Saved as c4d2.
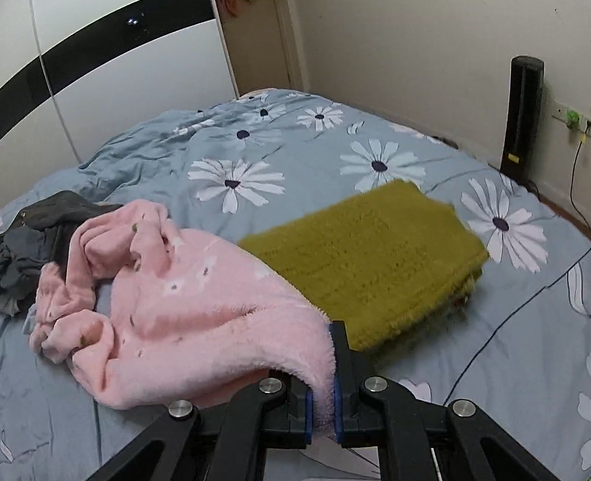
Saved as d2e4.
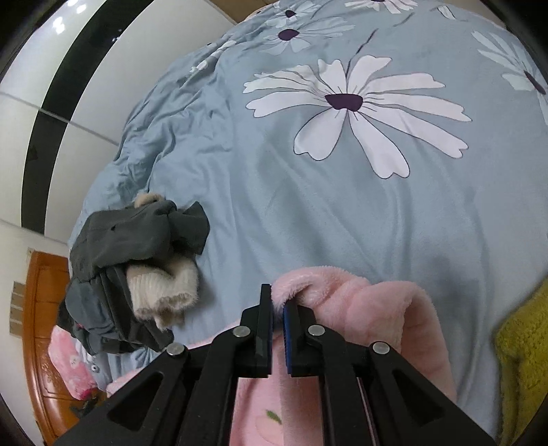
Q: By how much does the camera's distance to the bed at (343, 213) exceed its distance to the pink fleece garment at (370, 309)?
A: about 0.055 m
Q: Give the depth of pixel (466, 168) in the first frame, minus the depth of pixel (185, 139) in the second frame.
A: 0.073 m
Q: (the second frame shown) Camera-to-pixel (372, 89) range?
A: about 0.161 m
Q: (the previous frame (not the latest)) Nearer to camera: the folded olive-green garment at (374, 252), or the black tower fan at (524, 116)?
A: the folded olive-green garment
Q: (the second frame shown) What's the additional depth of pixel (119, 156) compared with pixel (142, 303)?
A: about 0.372 m
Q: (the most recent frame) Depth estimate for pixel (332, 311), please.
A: about 0.102 m
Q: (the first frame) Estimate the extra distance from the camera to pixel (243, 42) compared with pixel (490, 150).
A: about 1.234 m
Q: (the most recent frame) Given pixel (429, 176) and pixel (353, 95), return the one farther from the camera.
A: pixel (353, 95)
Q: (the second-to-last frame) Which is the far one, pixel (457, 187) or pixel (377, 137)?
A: pixel (377, 137)
